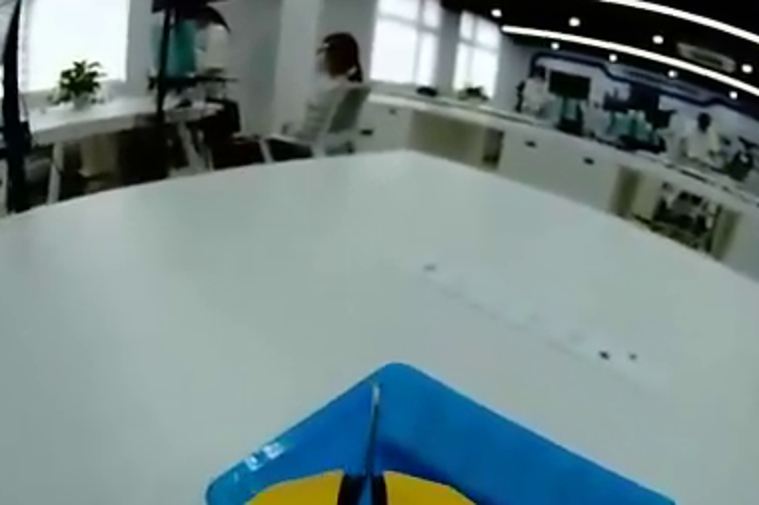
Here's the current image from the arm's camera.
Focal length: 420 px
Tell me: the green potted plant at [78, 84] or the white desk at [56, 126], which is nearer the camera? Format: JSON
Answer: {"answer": "white desk"}
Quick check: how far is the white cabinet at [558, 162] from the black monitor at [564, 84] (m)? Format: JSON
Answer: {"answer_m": 3.198}
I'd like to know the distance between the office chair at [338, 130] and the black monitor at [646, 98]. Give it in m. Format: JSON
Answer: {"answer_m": 4.616}
